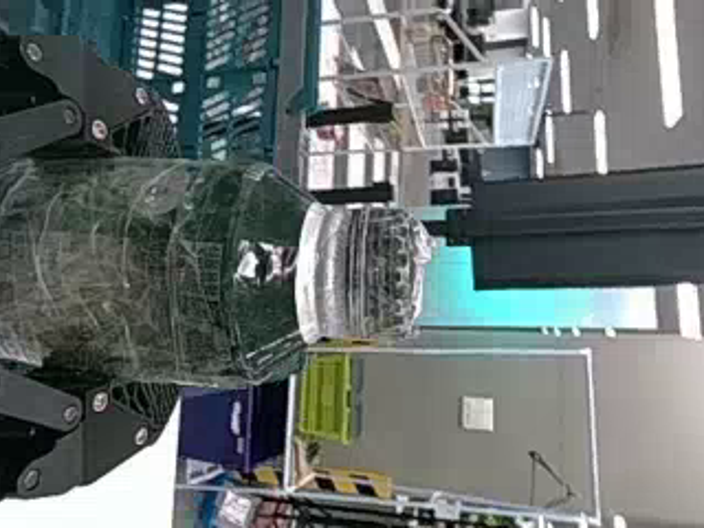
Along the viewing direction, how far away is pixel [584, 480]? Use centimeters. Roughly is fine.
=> 183 cm
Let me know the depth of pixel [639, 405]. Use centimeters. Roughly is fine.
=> 180 cm
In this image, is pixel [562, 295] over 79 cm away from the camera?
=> yes
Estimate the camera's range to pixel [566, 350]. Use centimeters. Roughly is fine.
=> 174 cm
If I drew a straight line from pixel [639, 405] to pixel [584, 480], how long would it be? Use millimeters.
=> 358 mm
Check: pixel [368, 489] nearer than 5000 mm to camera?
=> yes
